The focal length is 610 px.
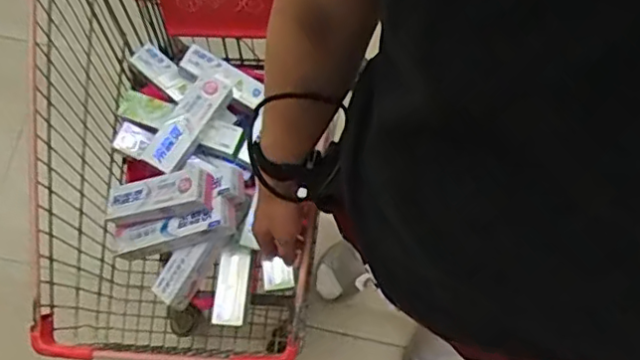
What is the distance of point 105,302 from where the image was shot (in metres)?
1.043

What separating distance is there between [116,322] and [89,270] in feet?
0.388

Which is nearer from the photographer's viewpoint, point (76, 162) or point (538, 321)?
point (538, 321)

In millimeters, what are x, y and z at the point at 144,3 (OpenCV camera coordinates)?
(-313, -315, 1092)

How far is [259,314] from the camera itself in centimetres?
106.6

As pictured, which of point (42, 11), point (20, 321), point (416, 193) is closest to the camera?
point (416, 193)

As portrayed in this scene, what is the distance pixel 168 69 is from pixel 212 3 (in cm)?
17.7

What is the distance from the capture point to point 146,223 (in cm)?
105.2

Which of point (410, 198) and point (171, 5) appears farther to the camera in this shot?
point (171, 5)

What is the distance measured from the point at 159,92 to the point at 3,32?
114.9 cm

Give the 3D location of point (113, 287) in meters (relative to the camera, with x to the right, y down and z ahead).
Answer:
(-0.358, 0.187, 1.061)

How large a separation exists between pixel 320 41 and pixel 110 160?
693 millimetres

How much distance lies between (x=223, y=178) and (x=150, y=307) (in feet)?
0.899

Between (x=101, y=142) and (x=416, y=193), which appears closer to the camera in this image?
(x=416, y=193)

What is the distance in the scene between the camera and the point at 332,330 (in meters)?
1.449

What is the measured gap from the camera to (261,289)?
1094mm

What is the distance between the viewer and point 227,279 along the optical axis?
105.4cm

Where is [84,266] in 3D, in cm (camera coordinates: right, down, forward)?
(-37.2, 13.6, 96.7)

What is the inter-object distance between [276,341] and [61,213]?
40.2cm

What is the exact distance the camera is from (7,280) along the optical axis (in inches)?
59.45

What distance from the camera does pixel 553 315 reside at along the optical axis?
39.3cm

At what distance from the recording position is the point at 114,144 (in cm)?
106.9

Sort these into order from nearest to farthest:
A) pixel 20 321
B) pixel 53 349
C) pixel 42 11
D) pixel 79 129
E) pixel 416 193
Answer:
pixel 416 193 → pixel 53 349 → pixel 42 11 → pixel 79 129 → pixel 20 321
